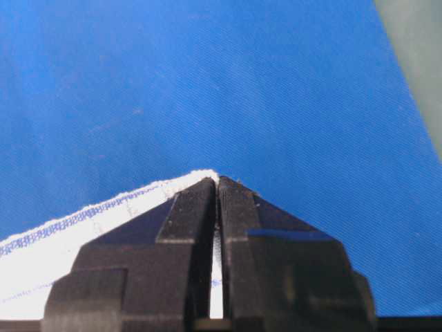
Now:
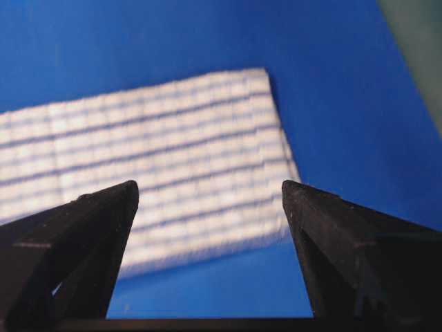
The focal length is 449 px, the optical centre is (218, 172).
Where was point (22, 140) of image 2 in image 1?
out of view
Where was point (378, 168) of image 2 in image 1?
[382, 260]
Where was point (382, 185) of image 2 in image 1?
[387, 284]
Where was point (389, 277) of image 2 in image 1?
on the gripper
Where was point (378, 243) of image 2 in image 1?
on the gripper
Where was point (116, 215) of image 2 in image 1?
on the gripper
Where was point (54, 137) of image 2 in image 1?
out of view
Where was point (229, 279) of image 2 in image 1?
out of view
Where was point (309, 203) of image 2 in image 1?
on the gripper
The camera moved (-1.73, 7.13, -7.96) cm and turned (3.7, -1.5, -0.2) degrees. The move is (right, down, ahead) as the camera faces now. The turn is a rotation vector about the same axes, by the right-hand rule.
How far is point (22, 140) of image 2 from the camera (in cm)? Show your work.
Match in image 1: out of view, so can't triangulate
Depth by eye ≈ 32.1 cm
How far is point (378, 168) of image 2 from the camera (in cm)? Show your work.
Match in image 1: (382, 260)
Lens distortion: small
Corrected for the turn = (382, 260) rotated by (-3.7, 1.5, 0.2) degrees = (398, 292)
Shift in y = 292 - 168 = 124 px
Pixels from centre = 292 - 172 = 120 px
Depth = (focal length × move down - pixels from centre × move ahead) / shift = (449 × 7.13 - 120 × (-7.96)) / 124 = (3201.37 - (-955.2)) / 124 = 4156.57 / 124 = 33.5 cm
